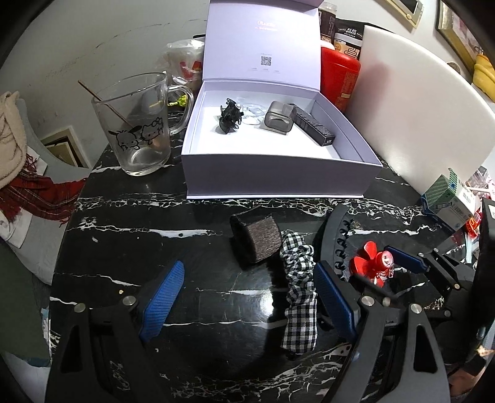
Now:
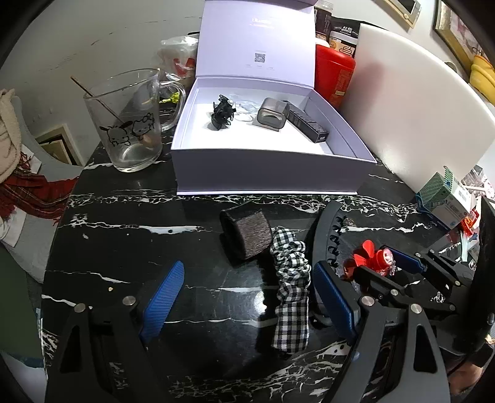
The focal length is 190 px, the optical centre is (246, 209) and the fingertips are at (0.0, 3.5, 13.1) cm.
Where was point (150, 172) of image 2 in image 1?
[158, 175]
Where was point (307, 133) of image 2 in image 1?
[314, 136]
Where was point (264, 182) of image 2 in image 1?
[272, 186]
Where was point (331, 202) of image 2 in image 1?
[338, 205]
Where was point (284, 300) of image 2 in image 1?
[294, 302]
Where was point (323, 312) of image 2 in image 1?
[327, 313]
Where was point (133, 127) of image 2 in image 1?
[142, 132]
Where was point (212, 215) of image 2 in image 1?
[222, 219]
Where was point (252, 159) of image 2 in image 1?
[262, 164]
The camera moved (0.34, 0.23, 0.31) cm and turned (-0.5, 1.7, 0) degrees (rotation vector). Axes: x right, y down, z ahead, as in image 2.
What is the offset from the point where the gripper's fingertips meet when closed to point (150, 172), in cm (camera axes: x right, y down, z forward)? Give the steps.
Same point in image 1: (158, 175)
Lens distortion: too large to triangulate
Depth by eye ~ 20.6 cm
Right of the camera ~ -11.7 cm
Down from the camera ~ -4.5 cm
Offset = (right, down, depth) - fingertips = (-11.7, -4.5, 20.6) - (0.0, 3.5, 13.1) = (-11.7, -8.0, 7.5) cm
Between the fingers? no
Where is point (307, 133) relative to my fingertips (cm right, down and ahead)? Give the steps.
Same point in image 1: (314, 136)
Lens distortion: too large to triangulate
Depth by eye ~ 28.1 cm
Right of the camera ~ 9.9 cm
Down from the camera ~ -12.4 cm
Offset = (right, down, depth) - fingertips = (9.9, -12.4, 28.1) - (0.0, 3.5, 13.1) = (9.9, -15.9, 15.0) cm
Between the fingers? no
